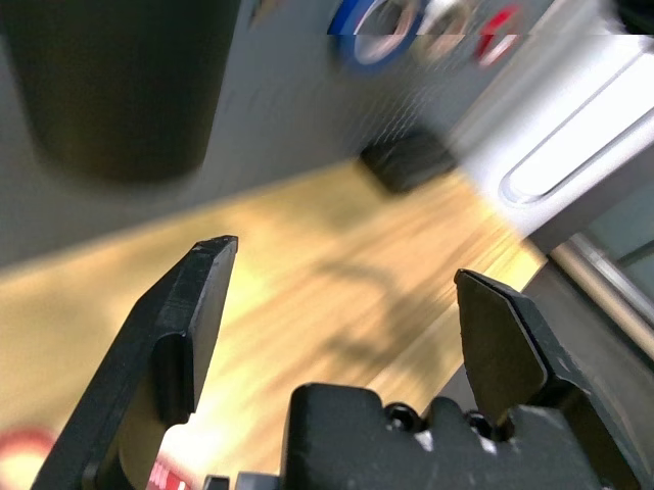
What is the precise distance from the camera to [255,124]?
0.35 m

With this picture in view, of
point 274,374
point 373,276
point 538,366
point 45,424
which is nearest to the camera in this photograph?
point 538,366

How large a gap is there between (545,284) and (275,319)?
1596 millimetres

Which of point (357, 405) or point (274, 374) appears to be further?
point (274, 374)

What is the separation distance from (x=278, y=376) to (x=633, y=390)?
162.7 cm

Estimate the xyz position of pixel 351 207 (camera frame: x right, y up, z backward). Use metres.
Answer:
(0.037, 0.051, -0.533)

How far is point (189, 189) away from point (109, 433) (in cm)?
31.9

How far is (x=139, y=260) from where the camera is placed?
37.6 centimetres

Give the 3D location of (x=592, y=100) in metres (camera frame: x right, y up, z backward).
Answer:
(0.522, 0.282, -0.770)

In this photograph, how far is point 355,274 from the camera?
1.520 feet

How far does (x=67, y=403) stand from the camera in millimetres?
290

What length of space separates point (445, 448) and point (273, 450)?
292 millimetres

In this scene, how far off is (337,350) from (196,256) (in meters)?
0.31

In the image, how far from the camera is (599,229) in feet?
5.36

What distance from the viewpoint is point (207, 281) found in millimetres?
96

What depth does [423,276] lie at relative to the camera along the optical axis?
0.50 metres

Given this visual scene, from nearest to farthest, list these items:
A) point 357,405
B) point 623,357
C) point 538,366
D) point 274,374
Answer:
point 357,405 → point 538,366 → point 274,374 → point 623,357

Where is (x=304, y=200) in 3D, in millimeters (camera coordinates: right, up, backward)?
(-24, 58, -511)

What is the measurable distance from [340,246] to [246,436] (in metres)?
0.24

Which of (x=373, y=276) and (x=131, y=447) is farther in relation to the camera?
(x=373, y=276)

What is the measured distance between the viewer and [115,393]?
0.223ft

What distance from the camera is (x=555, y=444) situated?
2.43 inches

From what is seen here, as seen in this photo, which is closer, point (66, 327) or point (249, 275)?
point (66, 327)
